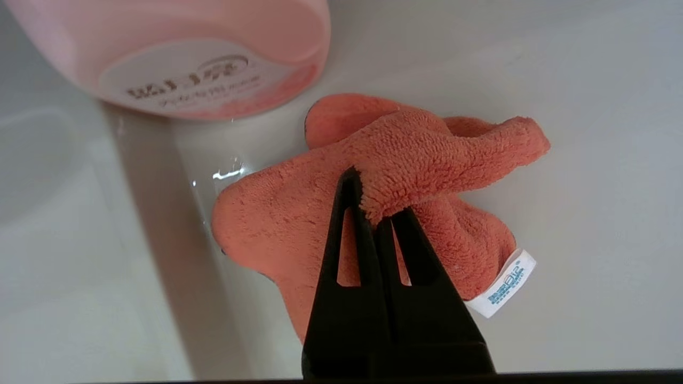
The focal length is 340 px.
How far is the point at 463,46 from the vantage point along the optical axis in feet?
0.71

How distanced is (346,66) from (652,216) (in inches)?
8.50

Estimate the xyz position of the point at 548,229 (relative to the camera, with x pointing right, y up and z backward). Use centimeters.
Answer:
(13.2, -2.3, -22.0)

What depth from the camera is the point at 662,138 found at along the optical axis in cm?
21.0

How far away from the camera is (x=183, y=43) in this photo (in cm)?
12.8

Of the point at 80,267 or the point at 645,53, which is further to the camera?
the point at 80,267

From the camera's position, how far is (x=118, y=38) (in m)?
0.11

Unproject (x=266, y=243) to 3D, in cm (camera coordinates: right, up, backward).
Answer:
(-3.4, -2.2, -15.3)

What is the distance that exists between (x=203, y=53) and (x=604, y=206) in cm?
24.4

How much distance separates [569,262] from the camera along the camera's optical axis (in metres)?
0.22

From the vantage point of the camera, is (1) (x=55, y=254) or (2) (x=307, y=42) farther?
(1) (x=55, y=254)

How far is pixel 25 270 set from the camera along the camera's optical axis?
0.970 feet

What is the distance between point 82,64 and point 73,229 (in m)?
0.22

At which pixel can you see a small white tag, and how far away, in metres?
(504, 285), 0.180 metres

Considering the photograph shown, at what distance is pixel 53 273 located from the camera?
0.957ft

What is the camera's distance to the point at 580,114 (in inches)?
8.37

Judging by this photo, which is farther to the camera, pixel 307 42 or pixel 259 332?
pixel 259 332

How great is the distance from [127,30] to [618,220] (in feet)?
0.91
